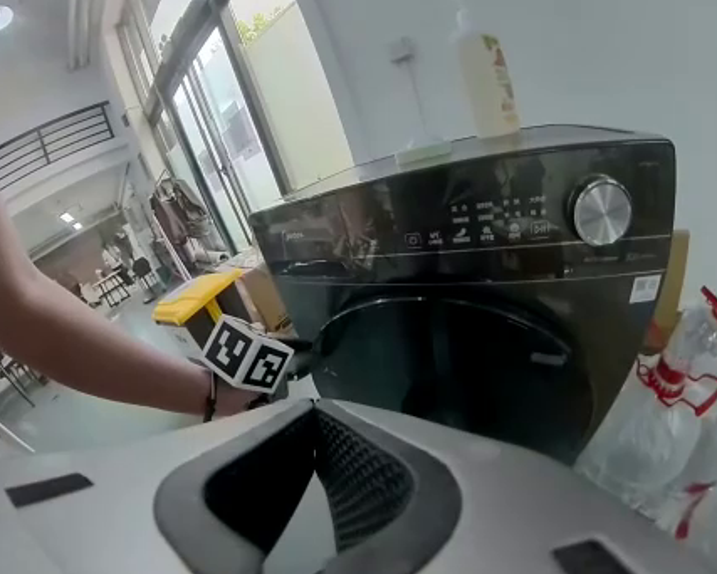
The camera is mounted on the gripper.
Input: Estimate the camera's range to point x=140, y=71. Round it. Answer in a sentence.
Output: Looking through the camera, point x=140, y=71 is about 2.2 m away.
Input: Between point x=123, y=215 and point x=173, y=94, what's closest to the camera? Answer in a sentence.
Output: Of point x=123, y=215 and point x=173, y=94, the camera is closer to point x=173, y=94.
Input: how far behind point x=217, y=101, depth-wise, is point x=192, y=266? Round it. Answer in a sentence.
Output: With point x=217, y=101 set to zero depth, point x=192, y=266 sits at 1.8 m.
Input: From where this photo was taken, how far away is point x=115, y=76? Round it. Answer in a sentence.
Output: The range from the camera to point x=115, y=76 is 2.1 m.
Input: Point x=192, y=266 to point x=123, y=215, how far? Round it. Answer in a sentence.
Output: The distance of point x=192, y=266 from point x=123, y=215 is about 2.2 m.
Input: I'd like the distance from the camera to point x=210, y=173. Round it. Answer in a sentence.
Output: Point x=210, y=173 is at a depth of 2.6 m.
